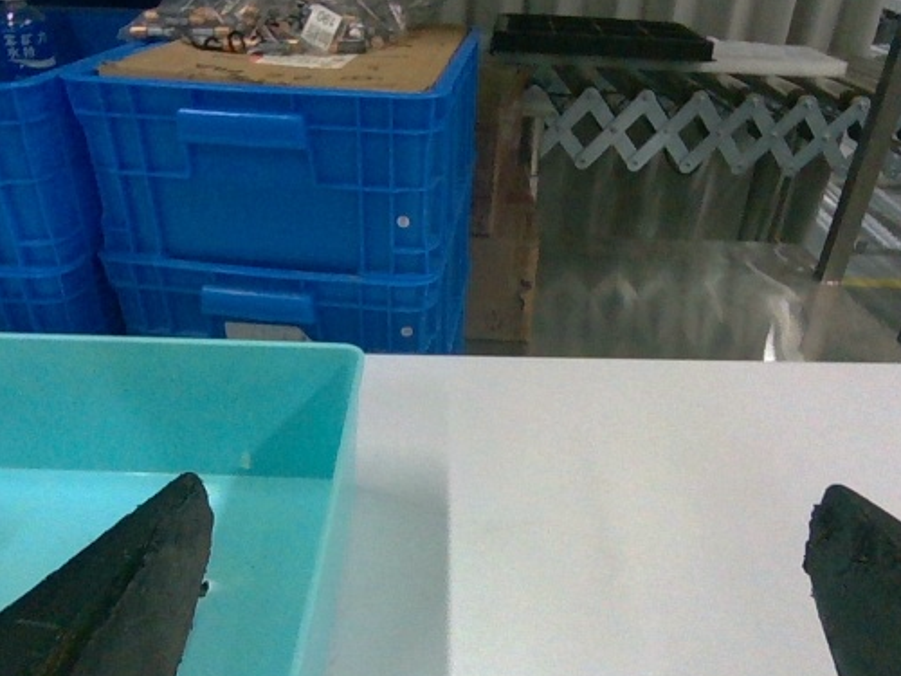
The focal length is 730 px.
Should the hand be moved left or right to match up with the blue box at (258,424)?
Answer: Left
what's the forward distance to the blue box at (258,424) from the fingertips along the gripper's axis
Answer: 28.5 cm
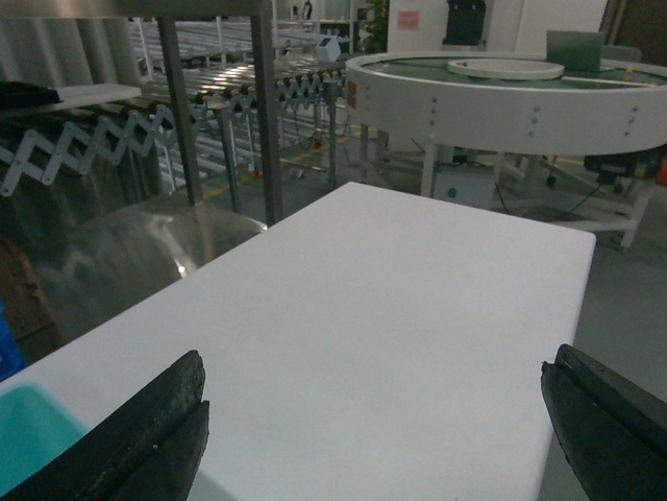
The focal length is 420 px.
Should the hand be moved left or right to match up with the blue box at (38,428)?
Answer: Left
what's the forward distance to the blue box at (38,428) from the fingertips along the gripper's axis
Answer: 12.4 cm
